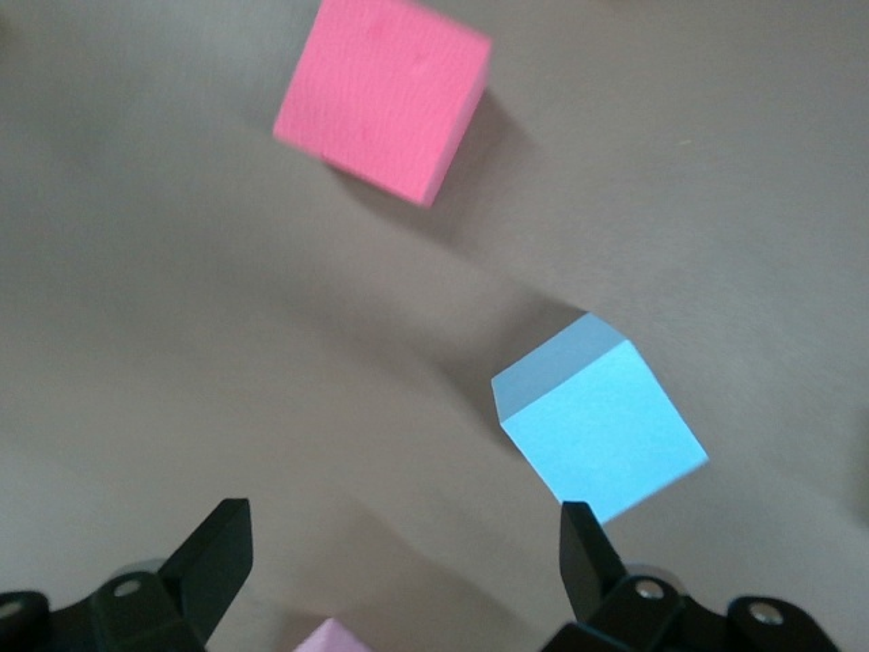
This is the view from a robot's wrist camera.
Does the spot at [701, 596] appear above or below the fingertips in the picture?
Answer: Below.
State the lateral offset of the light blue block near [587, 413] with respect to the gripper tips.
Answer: 6.7 centimetres right.
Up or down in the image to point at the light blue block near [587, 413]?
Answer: Up.
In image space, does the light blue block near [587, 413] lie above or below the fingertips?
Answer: Above.
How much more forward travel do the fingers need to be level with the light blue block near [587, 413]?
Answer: 4.0 centimetres.
